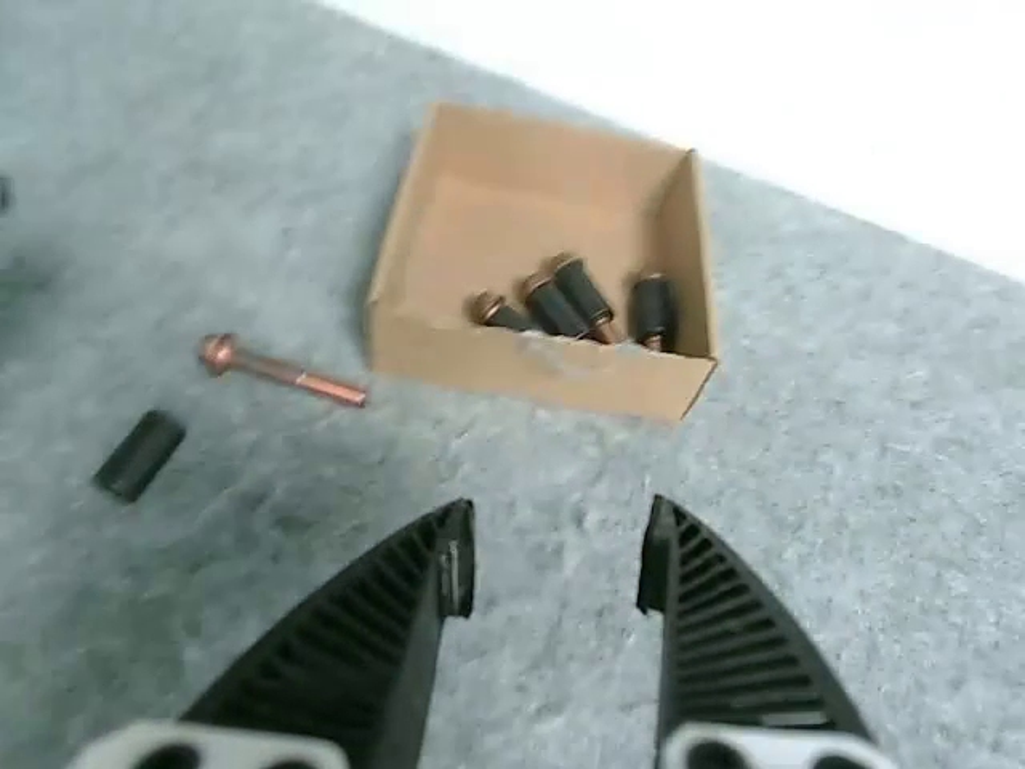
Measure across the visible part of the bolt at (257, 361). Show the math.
Actual size ≈ 6.3 cm
Edges: (200, 349), (348, 382)
Apparent size = √((348 - 200)² + (382 - 349)²) = 152 px
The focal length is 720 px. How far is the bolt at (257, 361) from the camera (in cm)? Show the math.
Depth = focal length · actual size / apparent size = 720 · 6.3 / 152 = 29.8 cm
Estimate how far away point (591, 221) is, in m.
0.410
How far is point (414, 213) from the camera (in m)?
0.356
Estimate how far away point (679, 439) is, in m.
0.333
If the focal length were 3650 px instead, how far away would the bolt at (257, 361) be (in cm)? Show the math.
Depth = focal length · actual size / apparent size = 3650 · 6.3 / 152 = 151.3 cm
